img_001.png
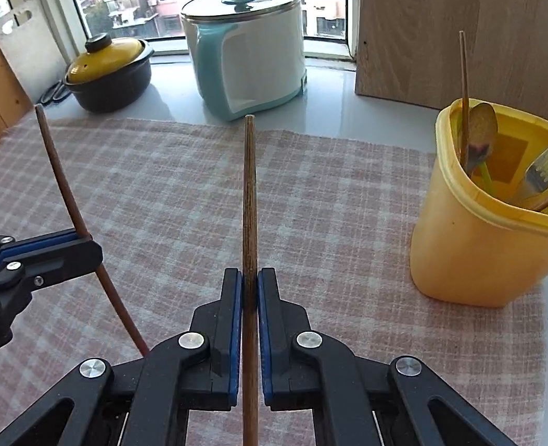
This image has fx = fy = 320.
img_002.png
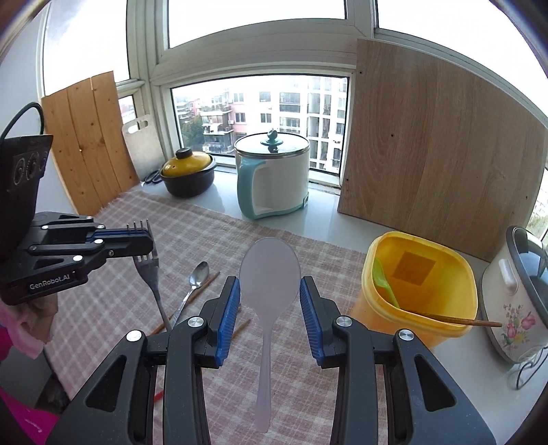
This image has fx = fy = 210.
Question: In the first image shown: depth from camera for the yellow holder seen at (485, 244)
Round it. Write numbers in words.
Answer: Seventeen centimetres

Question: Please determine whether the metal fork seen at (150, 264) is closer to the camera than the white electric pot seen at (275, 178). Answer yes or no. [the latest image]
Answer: Yes

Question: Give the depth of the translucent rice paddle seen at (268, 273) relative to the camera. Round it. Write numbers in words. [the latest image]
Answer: Twelve centimetres

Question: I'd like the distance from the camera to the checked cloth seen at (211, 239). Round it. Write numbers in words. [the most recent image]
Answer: Forty-two centimetres

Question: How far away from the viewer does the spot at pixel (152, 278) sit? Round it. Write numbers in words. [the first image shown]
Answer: Twenty-nine centimetres

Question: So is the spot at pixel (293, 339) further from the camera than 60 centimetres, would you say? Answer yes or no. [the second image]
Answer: No

